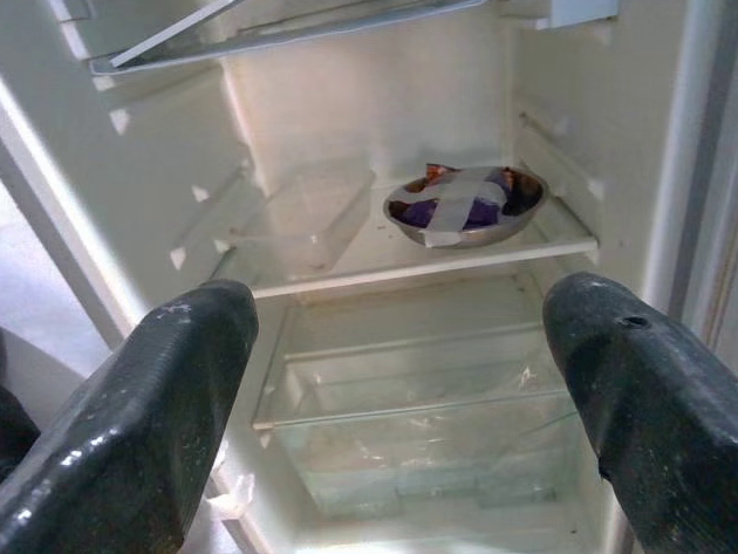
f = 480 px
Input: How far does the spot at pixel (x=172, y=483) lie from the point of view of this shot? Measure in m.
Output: 0.07m
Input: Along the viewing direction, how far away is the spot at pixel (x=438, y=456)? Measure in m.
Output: 0.58m
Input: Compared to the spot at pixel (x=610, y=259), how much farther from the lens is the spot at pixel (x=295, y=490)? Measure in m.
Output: 0.22m
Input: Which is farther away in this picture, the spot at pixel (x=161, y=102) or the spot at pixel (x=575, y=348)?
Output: the spot at pixel (x=161, y=102)
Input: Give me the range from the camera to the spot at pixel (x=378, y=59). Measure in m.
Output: 0.57m
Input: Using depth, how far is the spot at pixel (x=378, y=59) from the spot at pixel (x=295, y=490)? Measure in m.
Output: 0.54m
